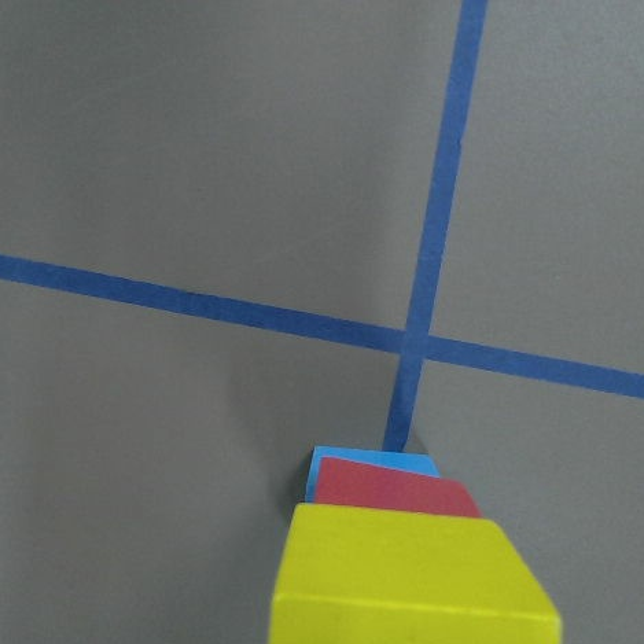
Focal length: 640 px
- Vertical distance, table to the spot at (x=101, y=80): 0.000 m
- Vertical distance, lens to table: 0.263 m
